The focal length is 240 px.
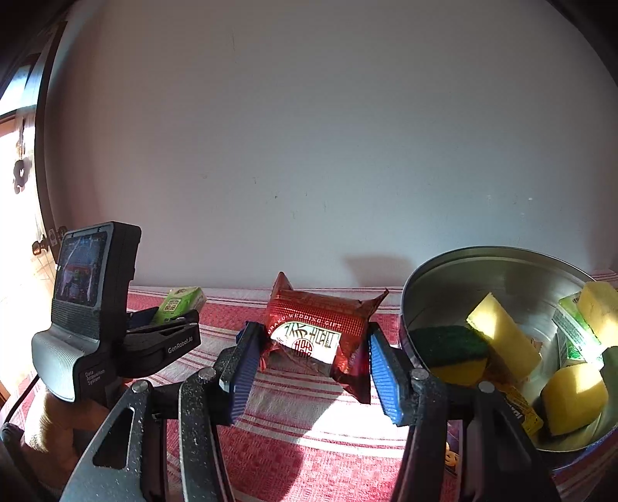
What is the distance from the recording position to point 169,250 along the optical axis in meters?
0.346

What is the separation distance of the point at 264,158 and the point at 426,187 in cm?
19.0

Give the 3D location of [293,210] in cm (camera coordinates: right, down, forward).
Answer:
(-1.8, -6.7, 28.1)

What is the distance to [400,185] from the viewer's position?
23.9cm

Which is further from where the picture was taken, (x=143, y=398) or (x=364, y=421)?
(x=364, y=421)

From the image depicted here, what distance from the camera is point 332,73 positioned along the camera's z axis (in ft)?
0.633

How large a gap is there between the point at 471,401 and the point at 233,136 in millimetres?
321

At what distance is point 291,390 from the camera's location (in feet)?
0.643

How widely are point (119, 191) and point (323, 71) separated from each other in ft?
1.294

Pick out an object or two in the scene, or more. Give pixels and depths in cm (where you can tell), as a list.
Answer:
- red snack packet [320,332]: 10.5 cm
- round tin [425,278]

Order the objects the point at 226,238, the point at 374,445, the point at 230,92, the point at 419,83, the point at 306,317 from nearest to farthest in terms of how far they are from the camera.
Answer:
the point at 306,317 → the point at 374,445 → the point at 419,83 → the point at 230,92 → the point at 226,238

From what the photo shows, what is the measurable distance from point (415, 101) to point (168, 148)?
32.7 cm

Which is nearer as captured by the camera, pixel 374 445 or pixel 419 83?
pixel 374 445

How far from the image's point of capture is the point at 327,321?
107 millimetres

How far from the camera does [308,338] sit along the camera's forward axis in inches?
4.16

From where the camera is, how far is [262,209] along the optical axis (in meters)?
0.287

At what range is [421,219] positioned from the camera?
0.250m

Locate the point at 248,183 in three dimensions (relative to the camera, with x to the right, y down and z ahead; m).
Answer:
(-0.074, -0.102, 0.275)
